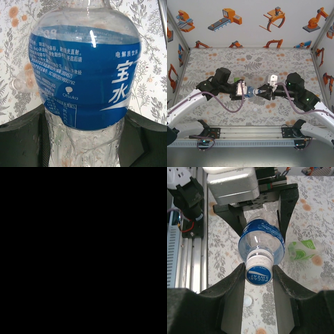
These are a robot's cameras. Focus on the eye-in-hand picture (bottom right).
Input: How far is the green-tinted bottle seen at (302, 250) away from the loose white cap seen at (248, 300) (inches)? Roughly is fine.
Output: The actual distance between the green-tinted bottle seen at (302, 250) and the loose white cap seen at (248, 300) is close to 9 inches.
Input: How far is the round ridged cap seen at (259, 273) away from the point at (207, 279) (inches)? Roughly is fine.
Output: The actual distance between the round ridged cap seen at (259, 273) and the point at (207, 279) is close to 13 inches.
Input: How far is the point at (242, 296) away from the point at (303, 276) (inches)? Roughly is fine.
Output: The actual distance between the point at (242, 296) and the point at (303, 276) is close to 15 inches.
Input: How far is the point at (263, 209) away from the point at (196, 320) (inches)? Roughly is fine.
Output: The actual distance between the point at (263, 209) and the point at (196, 320) is close to 23 inches.
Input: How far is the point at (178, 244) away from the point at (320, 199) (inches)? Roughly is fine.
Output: The actual distance between the point at (178, 244) and the point at (320, 199) is close to 25 inches.
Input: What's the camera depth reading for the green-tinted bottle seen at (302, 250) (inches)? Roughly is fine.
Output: The green-tinted bottle seen at (302, 250) appears at a camera distance of 17 inches.
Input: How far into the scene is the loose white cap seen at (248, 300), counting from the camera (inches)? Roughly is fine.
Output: The camera sees the loose white cap seen at (248, 300) at a depth of 16 inches.
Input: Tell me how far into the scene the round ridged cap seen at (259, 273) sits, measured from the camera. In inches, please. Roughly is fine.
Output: From the lens, the round ridged cap seen at (259, 273) is about 5 inches away.
